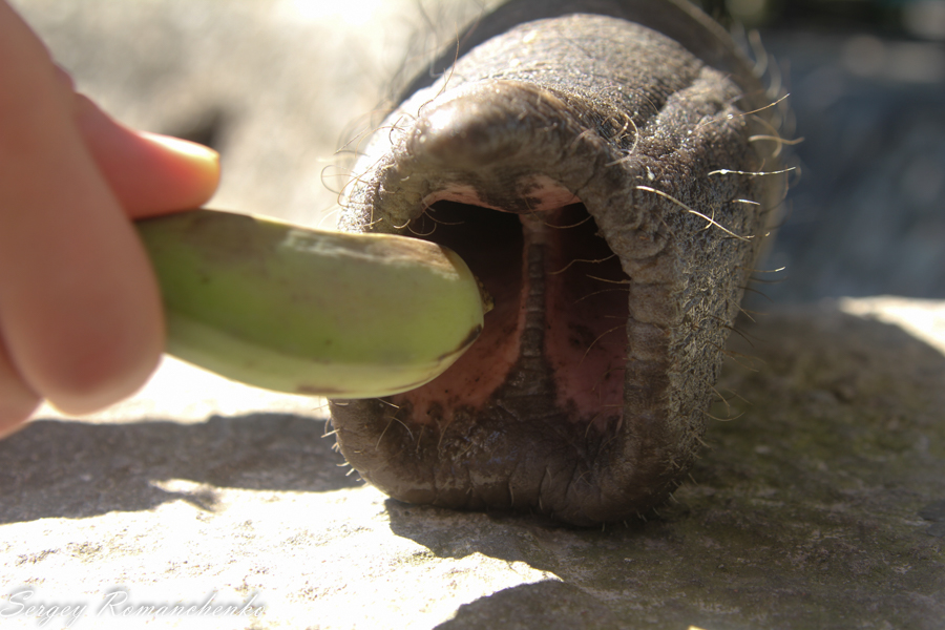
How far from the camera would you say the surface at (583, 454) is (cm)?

Roughly 27.7 cm.

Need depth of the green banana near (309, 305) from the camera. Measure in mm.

I'd estimate 211 mm.

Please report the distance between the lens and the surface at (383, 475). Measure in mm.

Maybe 278 mm.

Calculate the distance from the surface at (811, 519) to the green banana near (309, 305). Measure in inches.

About 5.9 in.

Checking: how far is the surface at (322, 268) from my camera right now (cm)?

21.6 cm or so.

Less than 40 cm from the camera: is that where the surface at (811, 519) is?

Yes.

